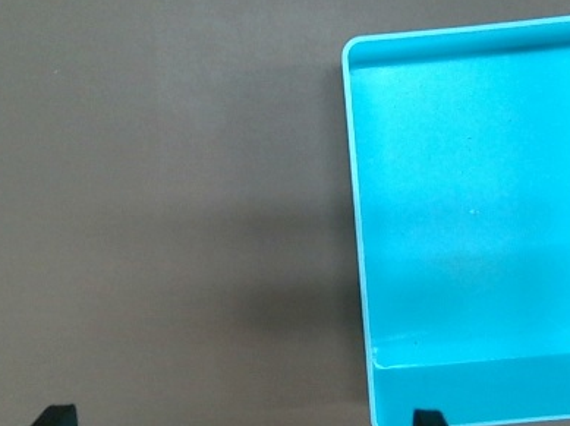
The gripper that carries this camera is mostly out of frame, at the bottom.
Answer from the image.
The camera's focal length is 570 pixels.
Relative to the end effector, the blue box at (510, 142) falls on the right.
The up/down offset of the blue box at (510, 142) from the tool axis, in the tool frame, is 8.7 cm up.
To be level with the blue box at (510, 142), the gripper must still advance 36.7 cm.
